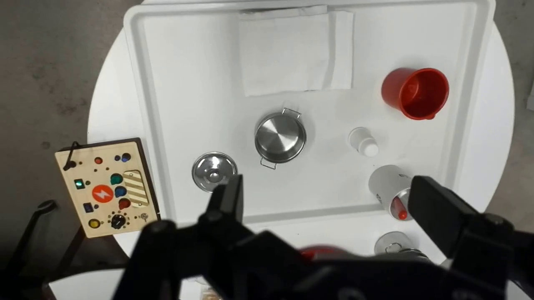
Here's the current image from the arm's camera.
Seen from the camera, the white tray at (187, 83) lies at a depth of 56.8 centimeters.
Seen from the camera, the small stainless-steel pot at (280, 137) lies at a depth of 61.4 centimeters.
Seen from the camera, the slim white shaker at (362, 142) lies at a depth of 57.9 centimeters.
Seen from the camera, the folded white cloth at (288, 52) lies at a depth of 55.4 centimeters.
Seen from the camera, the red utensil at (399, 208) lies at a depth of 55.9 centimeters.
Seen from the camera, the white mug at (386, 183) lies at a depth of 60.4 centimeters.
